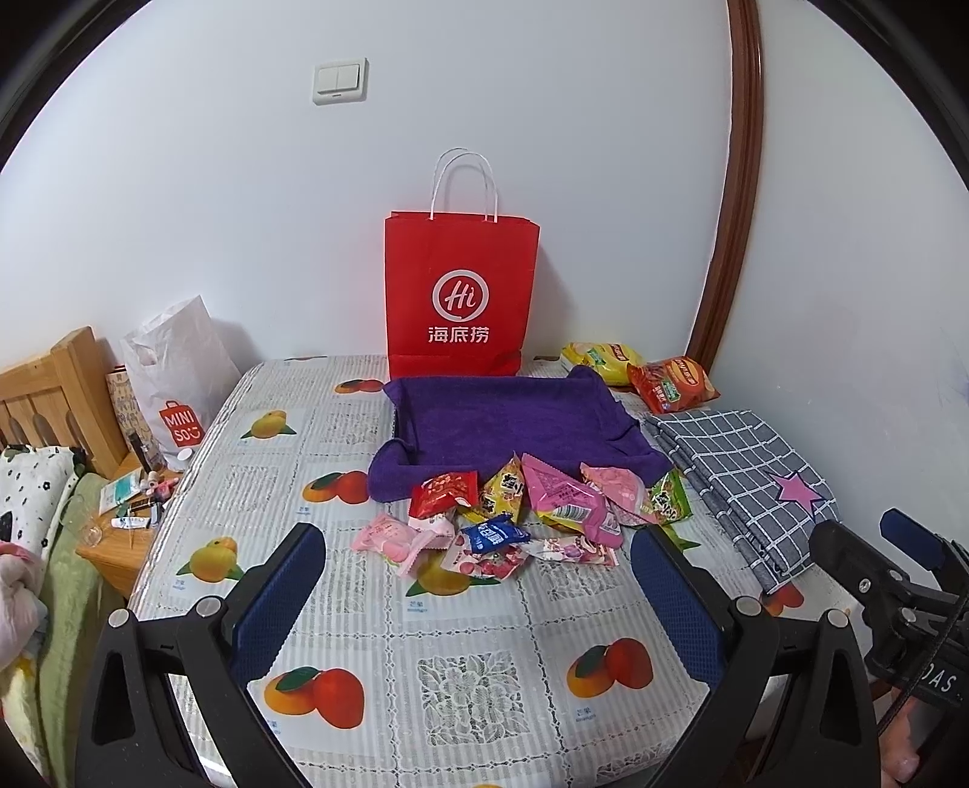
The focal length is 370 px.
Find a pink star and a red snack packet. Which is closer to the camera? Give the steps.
Pink star: at (792, 485), depth ≈ 41.6 cm
Red snack packet: at (455, 488), depth ≈ 36.4 cm
Compare the depths: 36.4 < 41.6
Answer: red snack packet
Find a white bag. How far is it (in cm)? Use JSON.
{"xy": [183, 373], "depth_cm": 47.7}
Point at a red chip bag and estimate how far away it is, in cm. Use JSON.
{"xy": [674, 384], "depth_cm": 60.0}
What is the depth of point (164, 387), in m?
0.476
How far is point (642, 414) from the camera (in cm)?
58.9
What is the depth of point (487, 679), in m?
0.245
